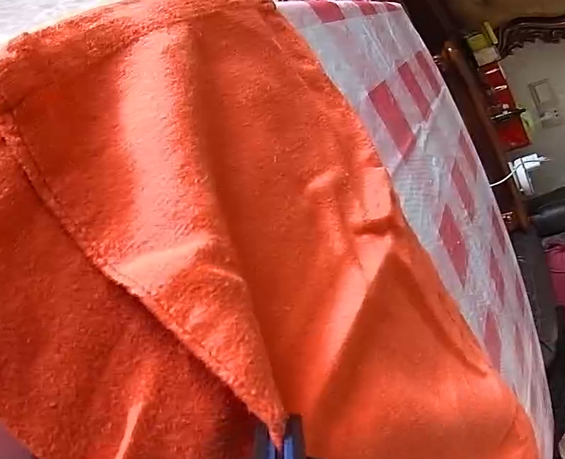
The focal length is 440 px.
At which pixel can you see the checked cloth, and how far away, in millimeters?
(433, 139), 384 millimeters

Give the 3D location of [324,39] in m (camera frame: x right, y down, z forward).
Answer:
(0.026, -0.122, 0.262)

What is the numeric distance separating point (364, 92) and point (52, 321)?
0.806 ft

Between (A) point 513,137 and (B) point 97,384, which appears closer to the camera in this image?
(B) point 97,384

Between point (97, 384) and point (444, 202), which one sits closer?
point (97, 384)

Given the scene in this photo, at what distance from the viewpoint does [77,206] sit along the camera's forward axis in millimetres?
101

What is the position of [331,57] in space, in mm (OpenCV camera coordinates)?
(29, -107, 258)

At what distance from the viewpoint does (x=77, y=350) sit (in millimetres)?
91

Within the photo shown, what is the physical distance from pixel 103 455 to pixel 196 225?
60 mm

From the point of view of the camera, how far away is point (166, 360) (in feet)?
0.34

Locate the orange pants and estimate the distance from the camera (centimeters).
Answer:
[213,223], 11.3 centimeters

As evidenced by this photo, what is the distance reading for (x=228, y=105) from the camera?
5.99 inches

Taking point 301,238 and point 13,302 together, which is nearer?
point 13,302

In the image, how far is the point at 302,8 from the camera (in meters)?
0.25

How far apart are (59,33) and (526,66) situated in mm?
1554

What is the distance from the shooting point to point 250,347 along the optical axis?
104mm

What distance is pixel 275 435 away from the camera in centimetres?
9.7

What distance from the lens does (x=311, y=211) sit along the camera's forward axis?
0.17 m
